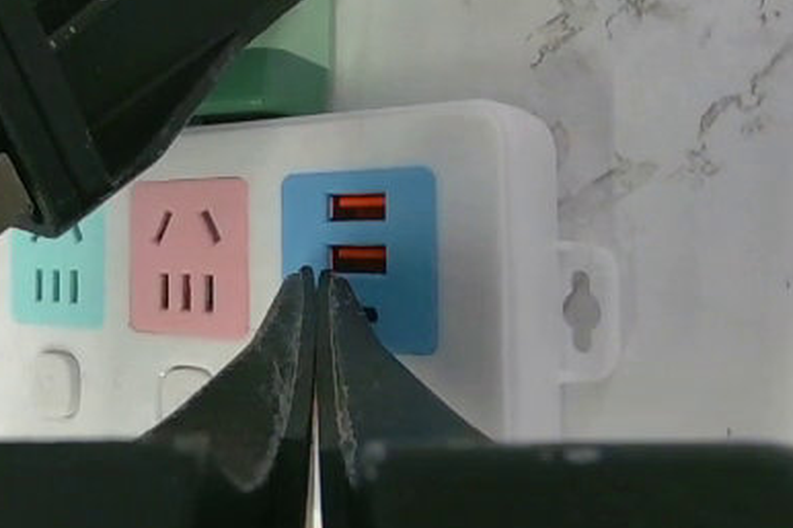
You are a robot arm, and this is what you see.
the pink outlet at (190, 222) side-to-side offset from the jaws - Left by 1.1 inches
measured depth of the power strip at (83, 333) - 7.4 inches
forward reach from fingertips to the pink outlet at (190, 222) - 1.0 inches
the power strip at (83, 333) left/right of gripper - Left
